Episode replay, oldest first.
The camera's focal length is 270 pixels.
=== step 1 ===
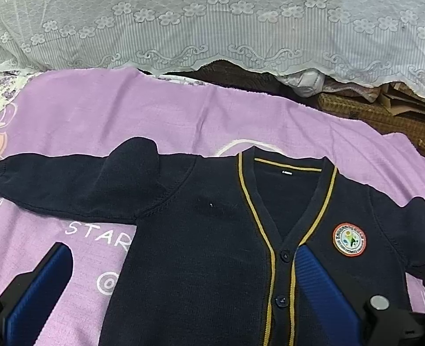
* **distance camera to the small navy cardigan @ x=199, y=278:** 26.3 cm.
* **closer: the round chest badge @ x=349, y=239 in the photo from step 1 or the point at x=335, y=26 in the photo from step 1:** The round chest badge @ x=349, y=239 in the photo from step 1.
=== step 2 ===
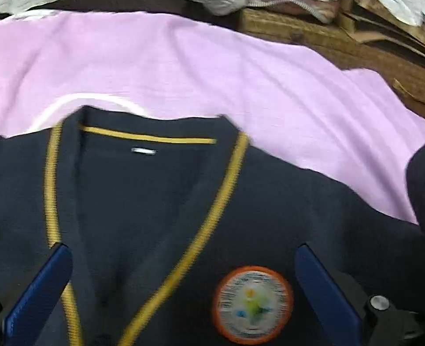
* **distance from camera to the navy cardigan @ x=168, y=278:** 15.9 cm.
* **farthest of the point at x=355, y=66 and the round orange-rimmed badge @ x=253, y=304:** The point at x=355, y=66.
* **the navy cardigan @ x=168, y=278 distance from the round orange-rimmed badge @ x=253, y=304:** 5.6 cm.
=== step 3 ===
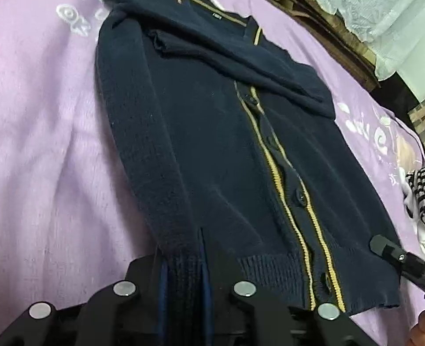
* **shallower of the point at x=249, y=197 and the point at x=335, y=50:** The point at x=249, y=197.
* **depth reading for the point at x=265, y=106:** 26.6 cm.
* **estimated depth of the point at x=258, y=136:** 22.2 cm.
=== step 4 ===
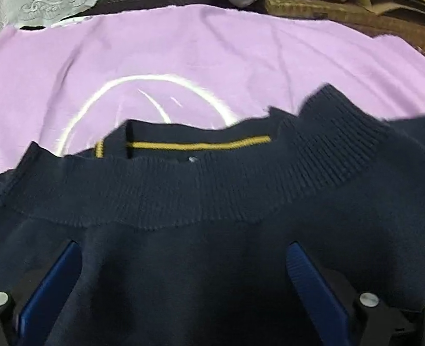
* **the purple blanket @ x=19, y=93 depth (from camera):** 24.2 cm.
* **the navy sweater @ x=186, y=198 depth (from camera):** 16.8 cm.
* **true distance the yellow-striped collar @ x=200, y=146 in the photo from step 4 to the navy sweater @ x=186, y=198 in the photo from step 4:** 4.9 cm.
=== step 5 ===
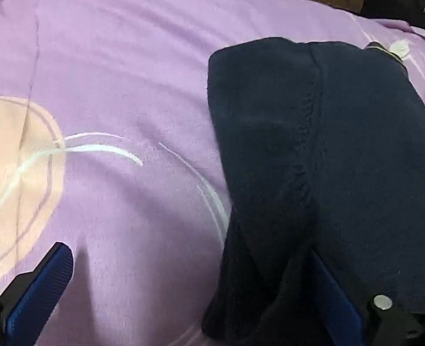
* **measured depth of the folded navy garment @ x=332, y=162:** 12.6 cm.
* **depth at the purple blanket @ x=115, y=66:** 20.4 cm.
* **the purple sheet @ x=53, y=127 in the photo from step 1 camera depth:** 43.5 cm.
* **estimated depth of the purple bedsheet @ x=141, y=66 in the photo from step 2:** 24.1 cm.
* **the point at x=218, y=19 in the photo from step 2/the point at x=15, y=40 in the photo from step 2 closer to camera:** The point at x=15, y=40 in the photo from step 2.
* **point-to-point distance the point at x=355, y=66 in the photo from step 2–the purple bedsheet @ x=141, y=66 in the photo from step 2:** 37.8 cm.
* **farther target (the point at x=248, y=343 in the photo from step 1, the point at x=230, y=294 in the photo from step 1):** The point at x=230, y=294 in the photo from step 1.
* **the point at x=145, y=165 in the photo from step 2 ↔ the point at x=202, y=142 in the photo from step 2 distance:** 4.9 cm.
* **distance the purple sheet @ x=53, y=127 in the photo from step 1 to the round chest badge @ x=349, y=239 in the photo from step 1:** 51.5 cm.
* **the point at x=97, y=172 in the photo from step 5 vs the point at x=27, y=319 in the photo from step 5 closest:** The point at x=27, y=319 in the photo from step 5.
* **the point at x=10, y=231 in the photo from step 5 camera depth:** 11.6 cm.
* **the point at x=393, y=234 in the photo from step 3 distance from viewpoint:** 25.4 cm.
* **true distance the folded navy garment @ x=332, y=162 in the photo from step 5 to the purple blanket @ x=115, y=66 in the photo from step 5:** 18.1 cm.
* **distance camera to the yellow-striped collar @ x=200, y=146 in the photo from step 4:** 20.0 cm.
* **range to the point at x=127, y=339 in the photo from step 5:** 9.8 cm.
